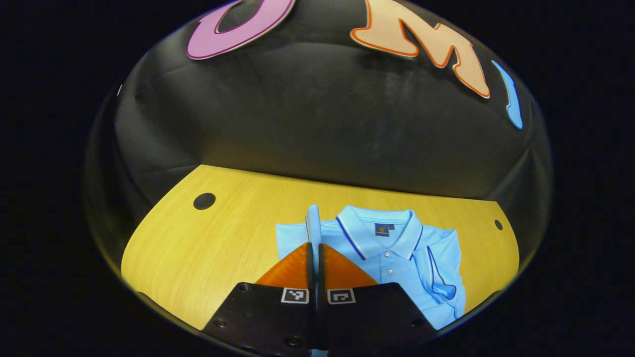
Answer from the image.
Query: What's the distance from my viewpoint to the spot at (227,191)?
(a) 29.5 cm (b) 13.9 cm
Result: a
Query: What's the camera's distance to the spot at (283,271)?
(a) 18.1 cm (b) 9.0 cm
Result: b
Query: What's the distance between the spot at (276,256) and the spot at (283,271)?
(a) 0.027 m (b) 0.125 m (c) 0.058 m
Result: b
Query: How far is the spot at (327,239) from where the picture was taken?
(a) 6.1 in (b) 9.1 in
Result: b
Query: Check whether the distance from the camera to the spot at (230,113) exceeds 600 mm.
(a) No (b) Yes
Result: a
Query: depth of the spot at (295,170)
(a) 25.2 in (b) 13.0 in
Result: b
